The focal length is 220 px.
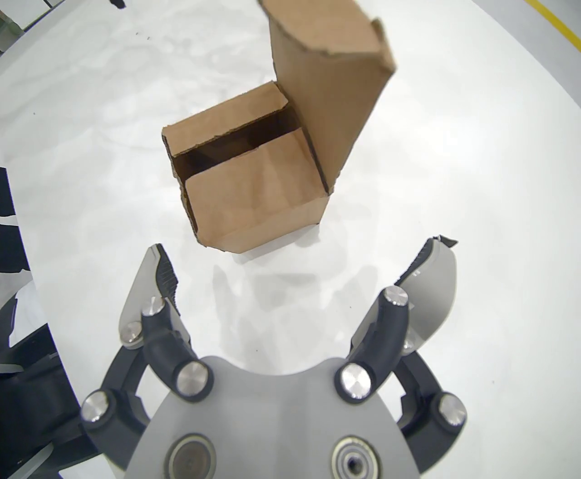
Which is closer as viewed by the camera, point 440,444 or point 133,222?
point 440,444

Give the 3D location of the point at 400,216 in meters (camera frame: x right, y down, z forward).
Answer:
(0.102, -0.011, 0.193)

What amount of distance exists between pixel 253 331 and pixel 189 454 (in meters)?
0.15

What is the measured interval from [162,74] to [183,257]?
21.6cm

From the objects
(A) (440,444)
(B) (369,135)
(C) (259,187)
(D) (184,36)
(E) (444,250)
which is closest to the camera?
(A) (440,444)

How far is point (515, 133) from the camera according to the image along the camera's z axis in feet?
0.63

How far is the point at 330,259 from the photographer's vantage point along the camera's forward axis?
0.635 ft

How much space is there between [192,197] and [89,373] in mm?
227

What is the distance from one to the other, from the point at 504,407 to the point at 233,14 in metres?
0.49

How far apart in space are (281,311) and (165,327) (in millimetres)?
130

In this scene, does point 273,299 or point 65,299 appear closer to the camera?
point 273,299

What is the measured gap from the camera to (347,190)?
0.20 metres

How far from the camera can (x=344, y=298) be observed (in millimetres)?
187

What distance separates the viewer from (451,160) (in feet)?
0.64

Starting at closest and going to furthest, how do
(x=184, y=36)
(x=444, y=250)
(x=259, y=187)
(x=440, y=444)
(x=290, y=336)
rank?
(x=440, y=444) < (x=444, y=250) < (x=259, y=187) < (x=290, y=336) < (x=184, y=36)

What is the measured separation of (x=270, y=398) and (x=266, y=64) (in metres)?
0.29

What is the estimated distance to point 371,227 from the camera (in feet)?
0.64

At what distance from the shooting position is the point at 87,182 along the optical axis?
0.763 ft

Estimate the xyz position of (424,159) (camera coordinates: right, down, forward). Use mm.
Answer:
(130, -66, 199)

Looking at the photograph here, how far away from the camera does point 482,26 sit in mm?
215

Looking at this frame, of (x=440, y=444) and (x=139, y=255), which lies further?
(x=139, y=255)

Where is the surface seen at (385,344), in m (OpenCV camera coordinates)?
(0.031, 0.036, 0.066)

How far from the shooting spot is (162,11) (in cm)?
26.1
